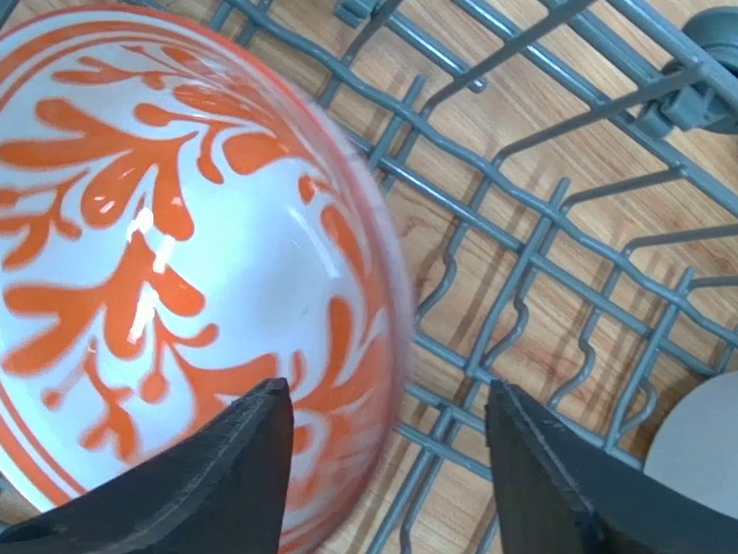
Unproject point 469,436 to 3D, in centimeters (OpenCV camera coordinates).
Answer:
(3.4, 5.3, 23.5)

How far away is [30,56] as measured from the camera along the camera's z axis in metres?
0.153

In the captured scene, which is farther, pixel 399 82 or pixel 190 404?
pixel 399 82

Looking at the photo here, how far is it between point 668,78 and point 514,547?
0.356 ft

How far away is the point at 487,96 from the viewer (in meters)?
0.243

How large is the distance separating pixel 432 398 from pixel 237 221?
0.094m

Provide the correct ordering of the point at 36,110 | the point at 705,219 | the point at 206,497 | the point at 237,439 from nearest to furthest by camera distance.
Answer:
the point at 206,497 < the point at 237,439 < the point at 36,110 < the point at 705,219

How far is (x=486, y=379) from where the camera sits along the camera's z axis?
230 millimetres

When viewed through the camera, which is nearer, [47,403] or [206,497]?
[206,497]

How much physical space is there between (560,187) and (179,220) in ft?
0.422

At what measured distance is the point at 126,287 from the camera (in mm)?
165

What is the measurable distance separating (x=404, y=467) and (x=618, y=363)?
8.8 cm

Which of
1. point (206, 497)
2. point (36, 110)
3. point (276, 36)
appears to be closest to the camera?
point (206, 497)

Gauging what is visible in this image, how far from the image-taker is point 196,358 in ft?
0.552

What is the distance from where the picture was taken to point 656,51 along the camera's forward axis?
0.869ft

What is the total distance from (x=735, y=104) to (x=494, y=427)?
9.1 centimetres

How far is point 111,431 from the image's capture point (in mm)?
161

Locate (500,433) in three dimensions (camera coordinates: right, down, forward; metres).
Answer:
(0.025, 0.029, 0.131)

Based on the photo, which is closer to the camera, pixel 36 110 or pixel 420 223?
pixel 36 110

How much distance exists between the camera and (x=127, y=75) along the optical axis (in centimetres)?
15.9

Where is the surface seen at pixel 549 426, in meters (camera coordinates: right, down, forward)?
(0.029, 0.024, 0.113)

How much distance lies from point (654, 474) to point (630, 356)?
0.141 ft

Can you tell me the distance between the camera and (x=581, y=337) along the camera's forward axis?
24.4 cm
